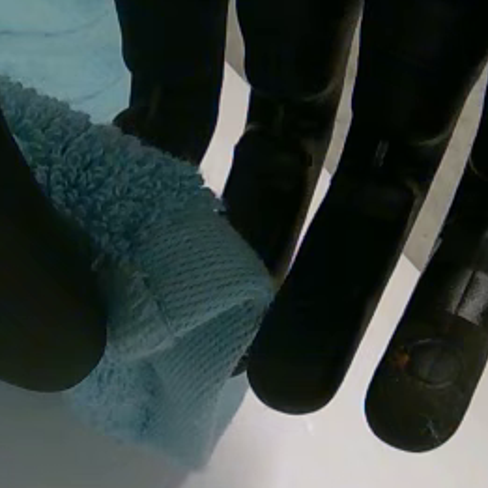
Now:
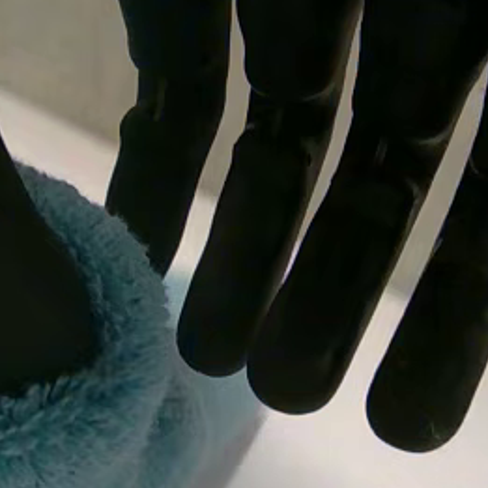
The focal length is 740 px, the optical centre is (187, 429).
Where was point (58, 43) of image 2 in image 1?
out of view
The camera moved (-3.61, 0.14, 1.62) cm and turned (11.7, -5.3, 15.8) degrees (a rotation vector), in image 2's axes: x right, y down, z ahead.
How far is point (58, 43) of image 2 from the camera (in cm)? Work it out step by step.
Match in image 1: out of view, so can't triangulate
Depth by eye ≈ 68.4 cm
